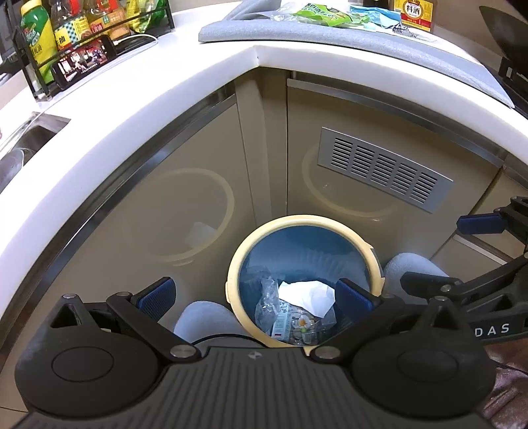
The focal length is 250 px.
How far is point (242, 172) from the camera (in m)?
0.425
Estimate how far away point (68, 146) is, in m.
0.176
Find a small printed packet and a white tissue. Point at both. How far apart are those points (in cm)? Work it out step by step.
Small printed packet: pixel (280, 324), depth ≈ 56.5 cm
White tissue: pixel (307, 297), depth ≈ 60.6 cm
Difference in the image plane ≈ 9.0 cm
Depth difference = 60.6 - 56.5 = 4.1 cm
Distance = √(difference in the image plane² + depth difference²) = √(9.0² + 4.1²) = 9.9 cm
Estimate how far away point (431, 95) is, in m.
0.209
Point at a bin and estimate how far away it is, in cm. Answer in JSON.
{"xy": [305, 276], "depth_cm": 62.9}
